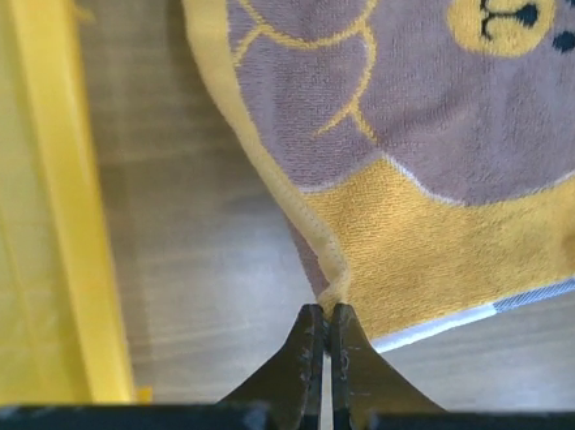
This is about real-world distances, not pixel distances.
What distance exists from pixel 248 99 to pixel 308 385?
139 millimetres

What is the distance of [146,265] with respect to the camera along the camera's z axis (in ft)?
0.724

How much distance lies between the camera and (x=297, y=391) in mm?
82

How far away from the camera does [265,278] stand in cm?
23.0

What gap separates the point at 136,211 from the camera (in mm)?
214

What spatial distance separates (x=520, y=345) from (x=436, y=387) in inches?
2.01

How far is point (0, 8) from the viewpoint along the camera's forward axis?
0.187 metres

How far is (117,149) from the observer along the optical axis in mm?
206

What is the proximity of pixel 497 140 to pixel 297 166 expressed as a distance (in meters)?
0.088

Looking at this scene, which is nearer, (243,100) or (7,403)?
(243,100)

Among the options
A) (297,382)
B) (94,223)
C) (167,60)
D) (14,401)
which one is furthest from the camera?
(14,401)

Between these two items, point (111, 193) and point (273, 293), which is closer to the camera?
point (111, 193)

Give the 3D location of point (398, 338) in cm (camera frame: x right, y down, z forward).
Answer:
(5.0, 5.6, 22.7)

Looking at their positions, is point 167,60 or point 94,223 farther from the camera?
point 167,60

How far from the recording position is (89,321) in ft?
0.595

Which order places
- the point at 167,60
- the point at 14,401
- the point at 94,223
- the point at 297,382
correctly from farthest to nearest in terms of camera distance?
1. the point at 14,401
2. the point at 167,60
3. the point at 94,223
4. the point at 297,382

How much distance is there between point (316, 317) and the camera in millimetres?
126

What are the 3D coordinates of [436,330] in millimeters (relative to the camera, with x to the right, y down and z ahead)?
(69, 54, 230)

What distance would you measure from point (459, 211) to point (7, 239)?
0.187 metres

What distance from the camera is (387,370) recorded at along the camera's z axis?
0.091 metres

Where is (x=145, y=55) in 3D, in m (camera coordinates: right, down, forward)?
(-0.052, -0.059, 0.199)

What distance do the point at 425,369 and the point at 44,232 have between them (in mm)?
187
